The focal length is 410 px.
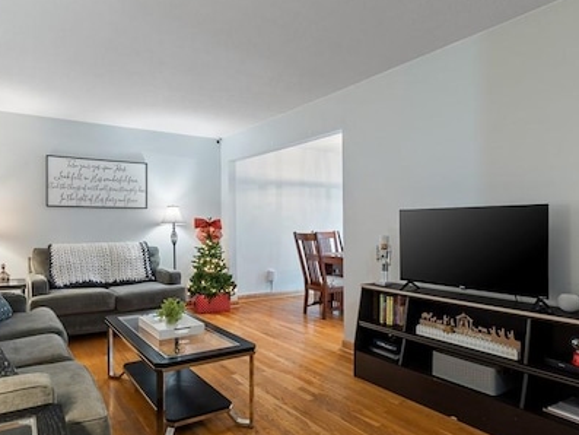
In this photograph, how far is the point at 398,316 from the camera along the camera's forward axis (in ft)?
10.0

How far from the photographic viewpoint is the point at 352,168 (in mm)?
3755

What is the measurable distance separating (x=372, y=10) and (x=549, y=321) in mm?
1959

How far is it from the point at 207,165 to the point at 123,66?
275 cm

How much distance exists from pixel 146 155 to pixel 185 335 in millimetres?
3452

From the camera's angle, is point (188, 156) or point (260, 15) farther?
point (188, 156)

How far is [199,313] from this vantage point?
5.11 metres

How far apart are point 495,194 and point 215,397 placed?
2175 mm

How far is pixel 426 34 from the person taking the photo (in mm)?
2820

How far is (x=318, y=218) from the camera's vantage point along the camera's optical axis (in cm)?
683

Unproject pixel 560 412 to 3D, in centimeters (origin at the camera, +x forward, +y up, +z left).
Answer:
(222, -97, -132)

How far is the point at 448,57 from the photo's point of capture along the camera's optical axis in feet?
10.00

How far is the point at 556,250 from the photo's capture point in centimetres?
256

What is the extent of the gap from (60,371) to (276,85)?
112 inches

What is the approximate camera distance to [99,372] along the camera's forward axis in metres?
2.95

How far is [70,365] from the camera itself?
1.88 metres

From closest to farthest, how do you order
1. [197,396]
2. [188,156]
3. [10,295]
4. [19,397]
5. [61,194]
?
1. [19,397]
2. [197,396]
3. [10,295]
4. [61,194]
5. [188,156]

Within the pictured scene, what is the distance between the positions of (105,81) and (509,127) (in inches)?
122

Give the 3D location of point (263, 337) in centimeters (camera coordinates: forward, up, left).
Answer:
(407, -121, 29)

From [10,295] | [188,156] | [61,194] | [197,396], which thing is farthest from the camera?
[188,156]

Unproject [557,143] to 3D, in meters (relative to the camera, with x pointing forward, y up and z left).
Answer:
(2.56, 0.42, -1.50)

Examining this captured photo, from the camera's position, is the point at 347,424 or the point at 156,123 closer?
the point at 347,424
